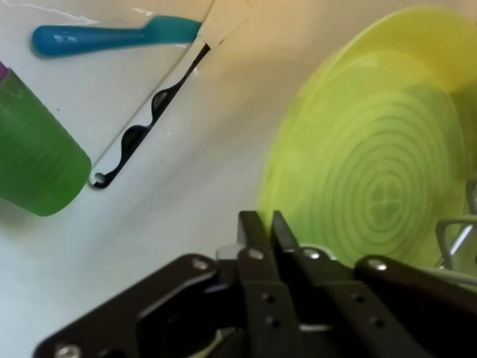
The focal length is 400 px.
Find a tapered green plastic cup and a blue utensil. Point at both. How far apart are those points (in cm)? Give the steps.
Tapered green plastic cup: pixel (11, 150), depth: about 24.5 cm
Blue utensil: pixel (56, 39), depth: about 30.9 cm
Difference across the image: about 9.3 cm
Depth difference = 30.9 - 24.5 = 6.4 cm
Straight-line distance = sqrt(difference across the image^2 + depth difference^2) = sqrt(9.3^2 + 6.4^2) = 11.3 cm
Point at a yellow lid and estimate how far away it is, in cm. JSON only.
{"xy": [399, 117], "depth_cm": 20.2}
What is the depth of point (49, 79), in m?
0.314
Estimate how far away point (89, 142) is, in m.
0.334
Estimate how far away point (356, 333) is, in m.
0.086
